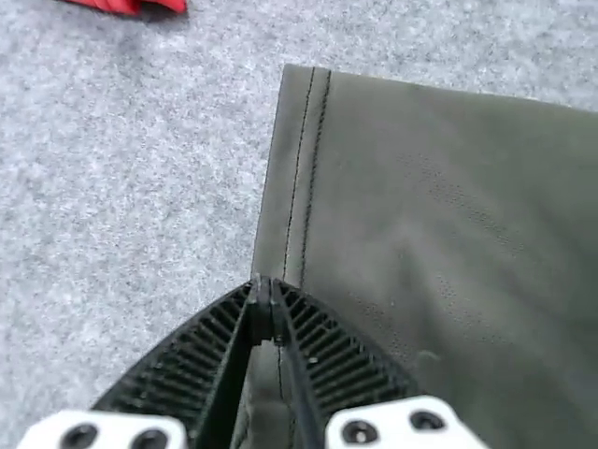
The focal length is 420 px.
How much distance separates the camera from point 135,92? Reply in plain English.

About 0.193 meters from the camera.

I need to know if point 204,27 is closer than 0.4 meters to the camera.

yes

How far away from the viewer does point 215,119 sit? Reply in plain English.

About 0.184 meters.

